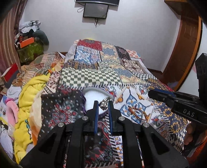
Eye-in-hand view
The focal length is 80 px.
### Give the depth of the patchwork bedspread located at 136,107 relative to the camera.
26.1 centimetres.

### Is it more than 20 centimetres from the camera to the heart-shaped box located at 92,89? Yes or no?
Yes.

### the depth at the spot at 159,54?
159.4 centimetres.

### If I'm looking through this camera, how far away is the spot at 52,120?
16.4 centimetres.

### Compute the depth of the spot at 112,31 in camera coordinates.
123.4 centimetres.

### Quick one: the spot at 156,60 or the stone located at 105,103, which is farther out from the camera?
The spot at 156,60.

### Do you think the spot at 53,40 or the spot at 130,111 is closer to the camera?
The spot at 130,111.

